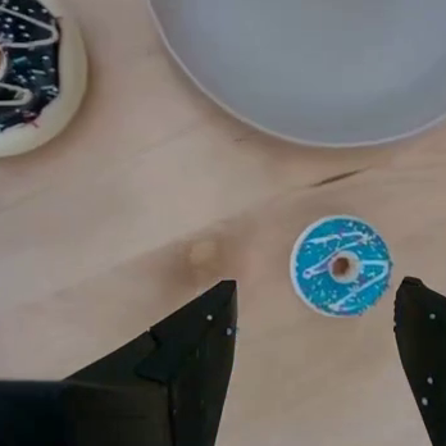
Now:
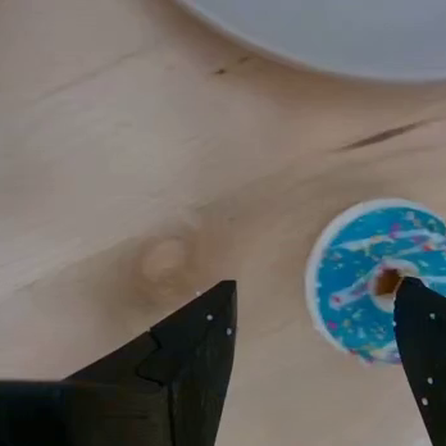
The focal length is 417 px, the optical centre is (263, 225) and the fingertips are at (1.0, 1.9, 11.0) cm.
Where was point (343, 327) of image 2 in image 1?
[311, 289]
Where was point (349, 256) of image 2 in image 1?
[314, 247]
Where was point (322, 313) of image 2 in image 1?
[299, 281]
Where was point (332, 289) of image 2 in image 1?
[305, 266]
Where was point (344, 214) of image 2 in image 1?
[313, 224]
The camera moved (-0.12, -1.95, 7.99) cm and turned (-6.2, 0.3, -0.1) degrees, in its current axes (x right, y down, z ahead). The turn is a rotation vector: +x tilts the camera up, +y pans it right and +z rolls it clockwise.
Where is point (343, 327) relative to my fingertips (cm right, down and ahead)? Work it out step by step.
Match in image 1: (311, 289)
Lens distortion: small
With the camera's turn undone = (311, 289) rotated by (6.2, -0.3, 0.1) degrees = (308, 243)
Shift in y = 243 - 327 = -84 px
Pixels from centre = 243 - 225 = 18 px
Depth = (focal length * move down - pixels from centre * move ahead) / shift = (417 * (-1.95) - 18 * 7.99) / (-84) = (-813.15 - 143.82) / (-84) = -956.97 / (-84) = 11.4 cm
Right of the camera = (x - centre x) * depth / focal length = (343 - 263) * 11.4 / 417 = 2.2 cm
Down from the camera = (y - centre y) * depth / focal length = (327 - 225) * 11.4 / 417 = 2.8 cm
From the fingertips = (right, down, depth) - fingertips = (2.2, 2.8, 11.4) - (1.0, 1.9, 11.0) = (1.2, 0.9, 0.4) cm
Between the fingers? maybe
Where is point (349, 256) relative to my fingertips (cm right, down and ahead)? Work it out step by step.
Match in image 1: (314, 247)
Lens distortion: small
With the camera's turn undone = (314, 247) rotated by (6.2, -0.3, 0.1) degrees = (312, 202)
Shift in y = 202 - 256 = -54 px
Pixels from centre = 202 - 225 = -23 px
Depth = (focal length * move down - pixels from centre * move ahead) / shift = (417 * (-1.95) - (-23) * 7.99) / (-54) = (-813.15 - (-183.77)) / (-54) = -629.38 / (-54) = 11.7 cm
Right of the camera = (x - centre x) * depth / focal length = (349 - 263) * 11.7 / 417 = 2.4 cm
Down from the camera = (y - centre y) * depth / focal length = (256 - 225) * 11.7 / 417 = 0.9 cm
From the fingertips = (right, down, depth) - fingertips = (2.4, 0.9, 11.7) - (1.0, 1.9, 11.0) = (1.4, -1.0, 0.7) cm
Between the fingers? maybe
